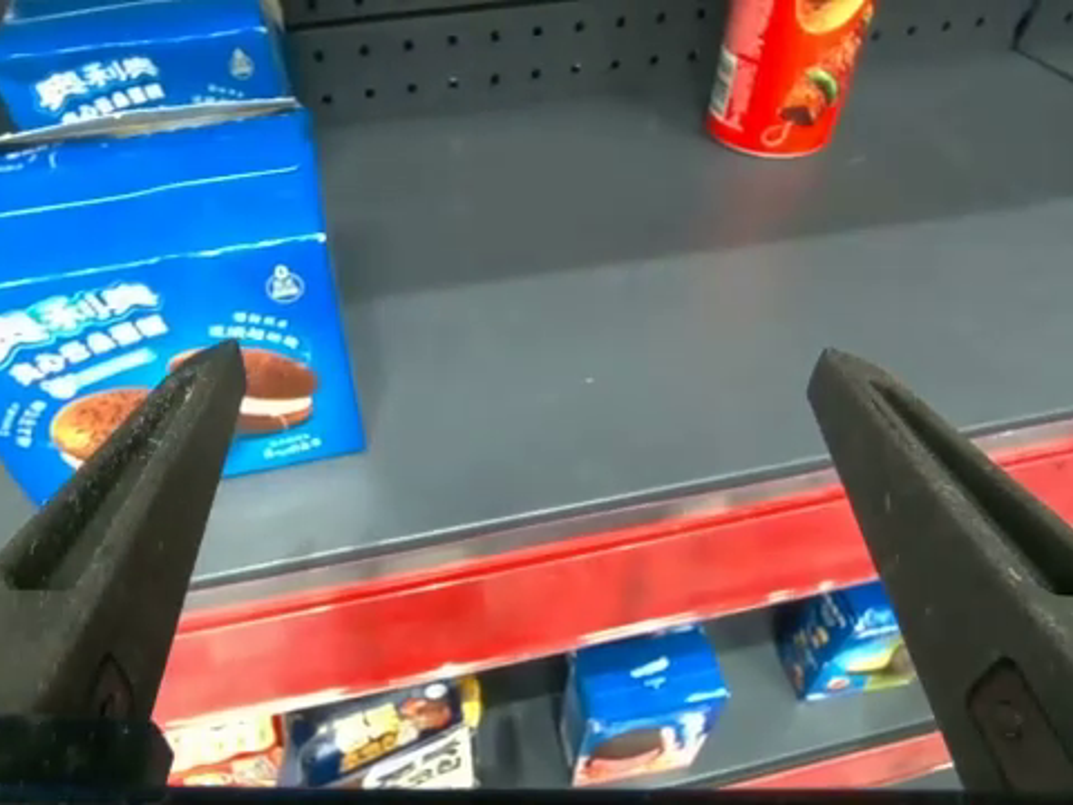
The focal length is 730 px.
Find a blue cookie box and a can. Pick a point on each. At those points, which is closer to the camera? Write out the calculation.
Blue cookie box: at (644, 680), depth ≈ 48.1 cm
Can: at (794, 41), depth ≈ 34.3 cm
Depths: 34.3 < 48.1
Closer to the camera: can
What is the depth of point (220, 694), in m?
0.222
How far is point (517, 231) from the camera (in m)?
0.342
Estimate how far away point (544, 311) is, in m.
0.302
